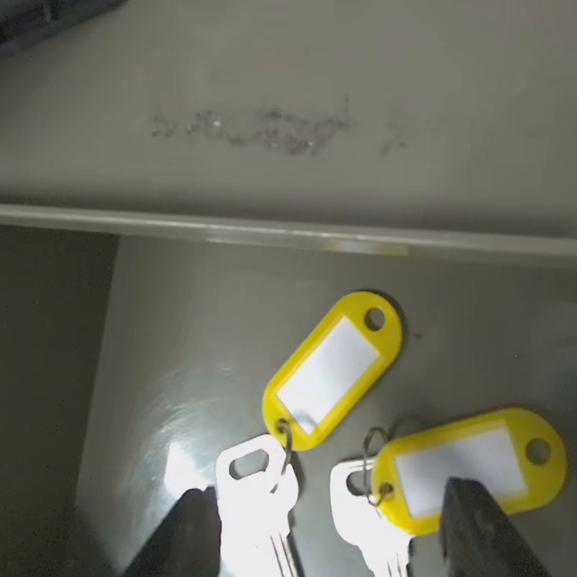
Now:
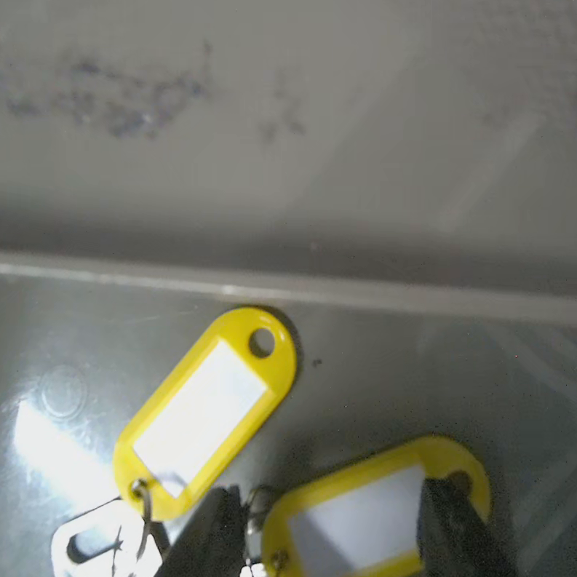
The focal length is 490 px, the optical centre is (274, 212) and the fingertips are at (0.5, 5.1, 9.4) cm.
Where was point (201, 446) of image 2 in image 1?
[328, 396]
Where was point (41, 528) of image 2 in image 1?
[209, 453]
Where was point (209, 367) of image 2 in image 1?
[334, 336]
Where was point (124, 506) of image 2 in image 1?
[270, 438]
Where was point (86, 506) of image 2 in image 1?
[241, 438]
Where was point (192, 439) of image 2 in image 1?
[321, 391]
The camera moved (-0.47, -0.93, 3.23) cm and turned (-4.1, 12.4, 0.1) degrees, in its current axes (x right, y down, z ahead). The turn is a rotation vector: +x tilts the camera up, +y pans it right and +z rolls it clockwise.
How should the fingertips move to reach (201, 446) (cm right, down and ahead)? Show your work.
Same point in image 1: (328, 396)
Lens distortion: small
With the camera's turn undone = (328, 396) rotated by (4.1, -12.4, -0.1) degrees = (222, 357)
Shift in y = 357 - 446 = -89 px
Pixels from centre = 357 - 212 = 145 px
Depth = (focal length * move down - pixels from centre * move ahead) / shift = (490 * (-0.93) - 145 * 3.23) / (-89) = (-455.7 - 468.35) / (-89) = -924.05 / (-89) = 10.4 cm
Right of the camera: about -1.6 cm
Down from the camera: about 4.6 cm
From the fingertips = (right, down, depth) - fingertips = (-1.6, 4.6, 10.4) - (0.5, 5.1, 9.4) = (-2.1, -0.5, 1.0) cm
Between the fingers? maybe
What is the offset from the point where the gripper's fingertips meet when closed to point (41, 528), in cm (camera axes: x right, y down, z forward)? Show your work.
Same point in image 1: (209, 453)
Lens distortion: small
With the camera's turn undone = (209, 453) rotated by (4.1, -12.4, -0.1) degrees = (101, 422)
Shift in y = 422 - 528 = -106 px
Pixels from centre = 422 - 212 = 210 px
Depth = (focal length * move down - pixels from centre * move ahead) / shift = (490 * (-0.93) - 210 * 3.23) / (-106) = (-455.7 - 678.3) / (-106) = -1134 / (-106) = 10.7 cm
Right of the camera: about -5.1 cm
Down from the camera: about 6.5 cm
From the fingertips = (right, down, depth) - fingertips = (-5.1, 6.5, 10.7) - (0.5, 5.1, 9.4) = (-5.6, 1.4, 1.3) cm
Between the fingers? no
